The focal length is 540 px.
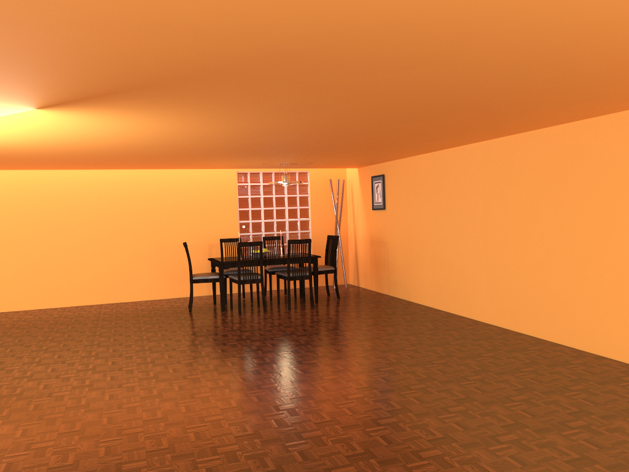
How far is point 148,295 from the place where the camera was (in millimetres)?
7308

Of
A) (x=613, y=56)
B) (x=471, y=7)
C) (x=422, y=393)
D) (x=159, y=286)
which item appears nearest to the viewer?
(x=471, y=7)

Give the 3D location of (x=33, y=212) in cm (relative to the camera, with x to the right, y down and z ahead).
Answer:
(-352, -30, 682)

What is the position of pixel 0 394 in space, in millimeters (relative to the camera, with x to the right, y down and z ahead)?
(-2014, 1020, 3499)

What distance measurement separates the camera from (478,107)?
3.37m

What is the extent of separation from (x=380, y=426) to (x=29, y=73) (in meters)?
2.30

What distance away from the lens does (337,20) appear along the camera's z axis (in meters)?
1.75

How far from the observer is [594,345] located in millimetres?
3989

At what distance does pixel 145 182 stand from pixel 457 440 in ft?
18.9

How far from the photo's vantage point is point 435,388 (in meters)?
3.34

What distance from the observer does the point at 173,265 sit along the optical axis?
740 centimetres

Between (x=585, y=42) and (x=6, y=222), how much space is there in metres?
6.73

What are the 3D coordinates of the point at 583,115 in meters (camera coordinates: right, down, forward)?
(1.87, -0.84, 3.78)

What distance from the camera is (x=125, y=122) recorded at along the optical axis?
347cm

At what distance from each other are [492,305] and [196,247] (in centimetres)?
411

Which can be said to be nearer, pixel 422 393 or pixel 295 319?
pixel 422 393

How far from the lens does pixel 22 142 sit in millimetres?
4180

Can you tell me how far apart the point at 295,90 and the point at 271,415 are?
1734 millimetres

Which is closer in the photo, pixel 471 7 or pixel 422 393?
pixel 471 7

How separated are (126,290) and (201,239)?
3.89 ft

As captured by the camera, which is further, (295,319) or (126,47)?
(295,319)

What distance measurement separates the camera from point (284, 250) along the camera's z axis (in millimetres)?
7934

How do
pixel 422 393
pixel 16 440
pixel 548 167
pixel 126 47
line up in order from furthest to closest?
pixel 548 167, pixel 422 393, pixel 16 440, pixel 126 47
